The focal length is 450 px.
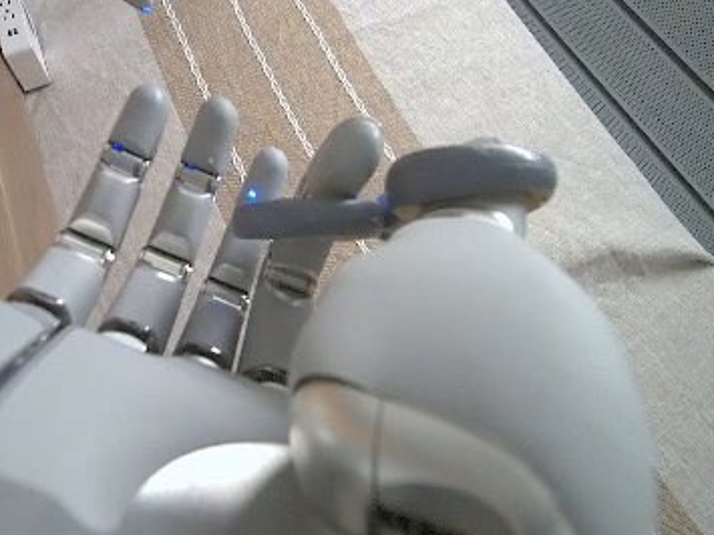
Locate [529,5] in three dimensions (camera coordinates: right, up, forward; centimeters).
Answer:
(56.0, 82.4, 164.3)

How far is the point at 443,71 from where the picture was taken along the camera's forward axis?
768 mm

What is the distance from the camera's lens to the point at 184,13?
0.714 metres

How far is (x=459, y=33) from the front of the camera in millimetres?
801

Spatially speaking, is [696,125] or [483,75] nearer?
[483,75]

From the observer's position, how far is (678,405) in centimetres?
65.4

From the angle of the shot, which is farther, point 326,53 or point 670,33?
point 670,33

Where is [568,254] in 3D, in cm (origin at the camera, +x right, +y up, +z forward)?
(27.3, 1.8, 68.0)

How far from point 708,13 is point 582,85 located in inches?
14.09

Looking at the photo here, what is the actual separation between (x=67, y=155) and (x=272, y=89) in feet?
1.093

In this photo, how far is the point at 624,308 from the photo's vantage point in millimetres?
686

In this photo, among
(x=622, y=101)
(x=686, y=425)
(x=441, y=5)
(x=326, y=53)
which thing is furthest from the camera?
(x=622, y=101)

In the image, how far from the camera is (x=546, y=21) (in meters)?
1.614

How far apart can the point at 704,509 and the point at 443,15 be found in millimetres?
727

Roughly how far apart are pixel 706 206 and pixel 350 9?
118.5cm

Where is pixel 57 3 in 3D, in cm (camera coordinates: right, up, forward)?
(-52.2, 42.9, 67.9)

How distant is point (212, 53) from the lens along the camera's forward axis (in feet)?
2.289

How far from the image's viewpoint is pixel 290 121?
2.240 feet

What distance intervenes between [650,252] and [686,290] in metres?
0.066

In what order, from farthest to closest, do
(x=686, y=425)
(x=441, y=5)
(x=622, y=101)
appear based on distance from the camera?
(x=622, y=101) > (x=441, y=5) > (x=686, y=425)

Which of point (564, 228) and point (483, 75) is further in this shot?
point (483, 75)

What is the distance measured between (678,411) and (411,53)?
1.923 ft

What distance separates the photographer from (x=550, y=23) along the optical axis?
5.270ft
